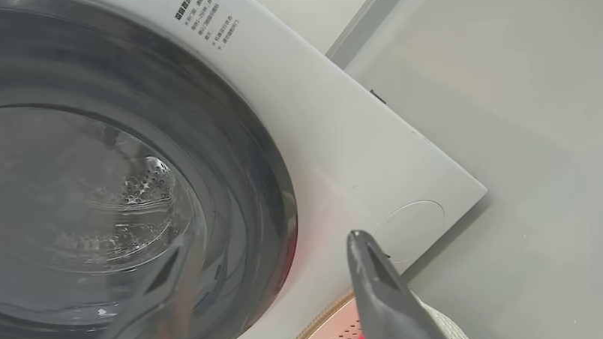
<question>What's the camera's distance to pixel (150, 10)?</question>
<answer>I'd estimate 12.1 inches.</answer>
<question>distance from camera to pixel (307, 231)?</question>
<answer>It's 17.6 inches away.</answer>
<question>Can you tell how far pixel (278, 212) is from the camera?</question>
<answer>About 15.5 inches from the camera.</answer>
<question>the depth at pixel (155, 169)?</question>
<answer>About 15.5 inches from the camera.</answer>
